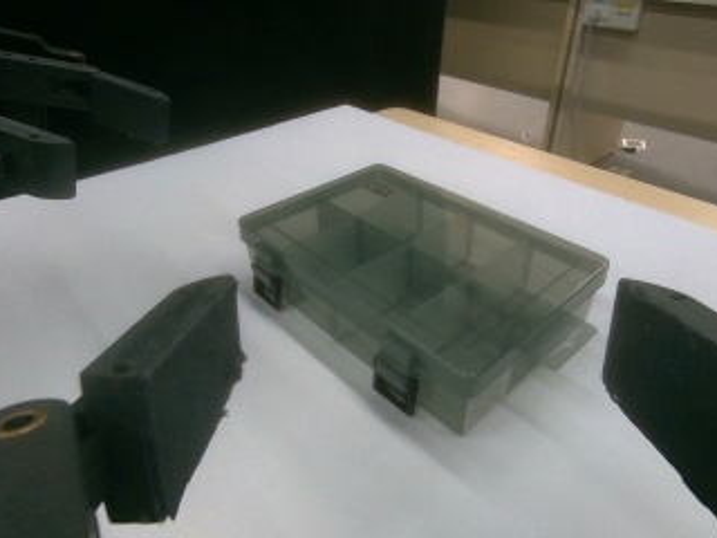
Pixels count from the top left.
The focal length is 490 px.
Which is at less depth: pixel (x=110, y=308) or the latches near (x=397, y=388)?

the latches near (x=397, y=388)

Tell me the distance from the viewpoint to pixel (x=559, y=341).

23.8 centimetres

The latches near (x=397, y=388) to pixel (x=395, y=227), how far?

15.5 centimetres

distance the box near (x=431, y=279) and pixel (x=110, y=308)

21.2 centimetres

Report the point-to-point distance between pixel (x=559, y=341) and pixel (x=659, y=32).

157.6 centimetres

